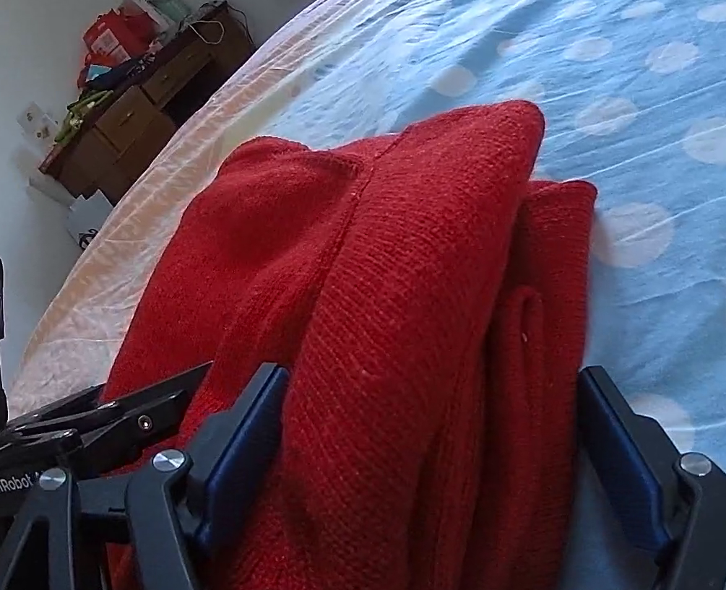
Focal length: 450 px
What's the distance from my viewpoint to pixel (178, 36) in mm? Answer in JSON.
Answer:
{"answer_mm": 1615}
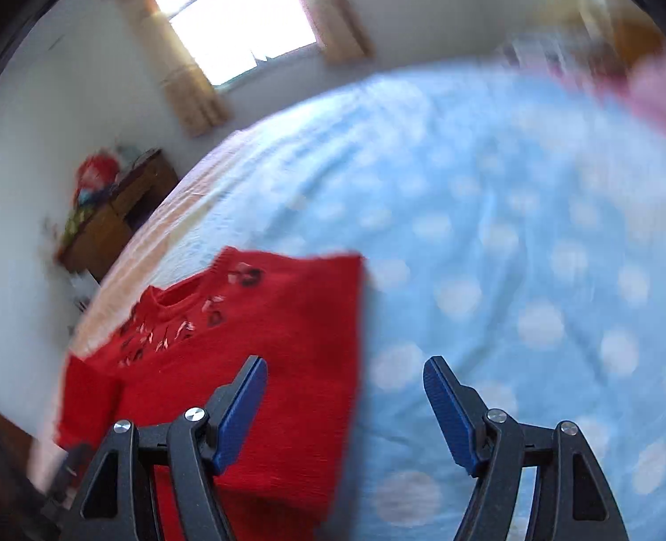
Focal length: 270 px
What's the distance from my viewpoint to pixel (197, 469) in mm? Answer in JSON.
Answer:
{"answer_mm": 45}
